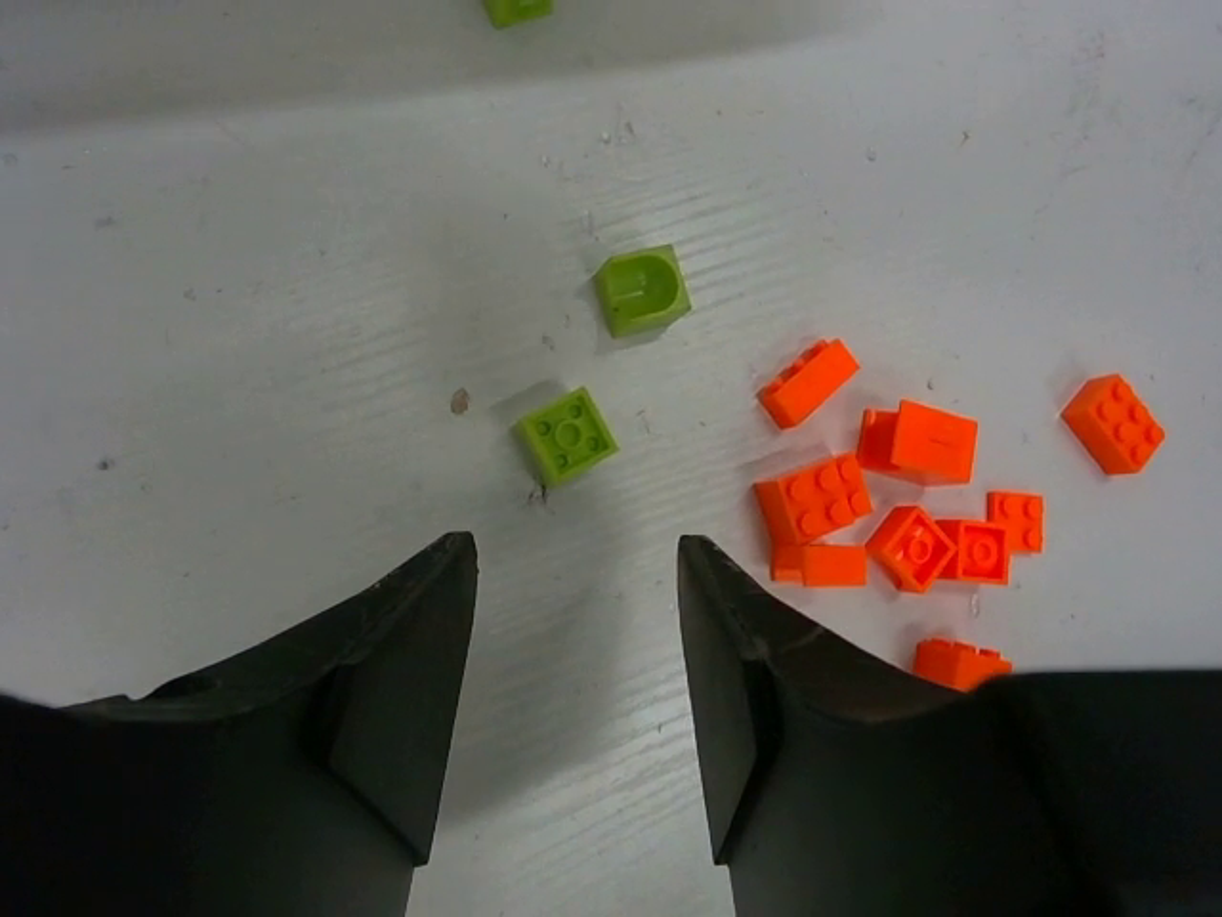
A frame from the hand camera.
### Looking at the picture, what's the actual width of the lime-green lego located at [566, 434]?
0.7 inches

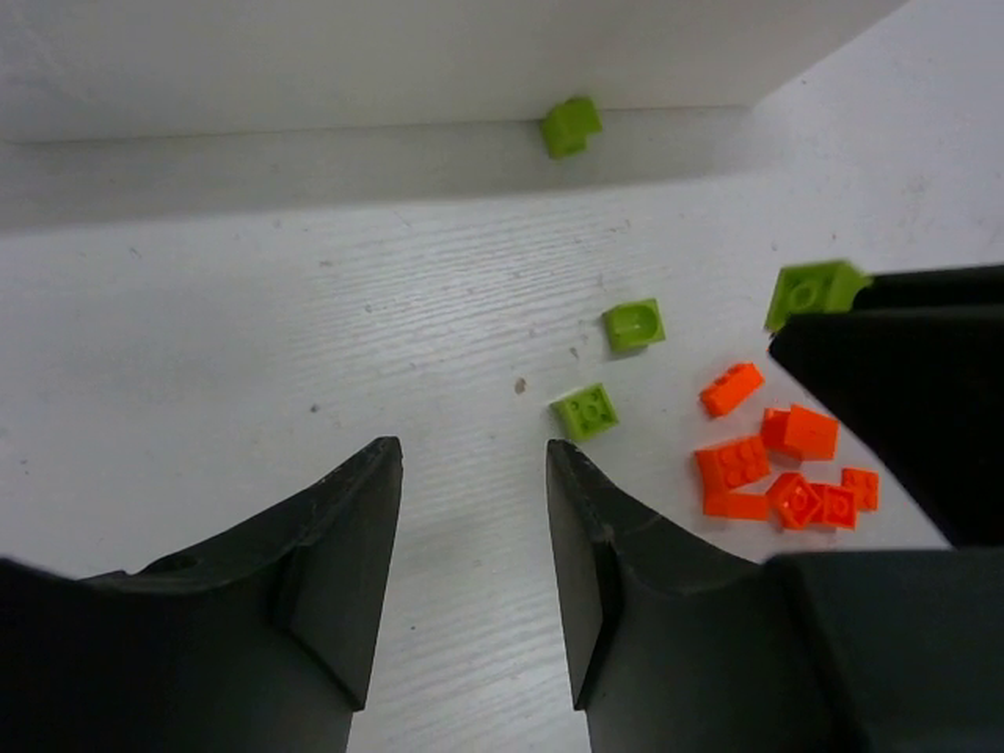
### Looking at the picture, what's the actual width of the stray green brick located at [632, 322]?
0.8 inches

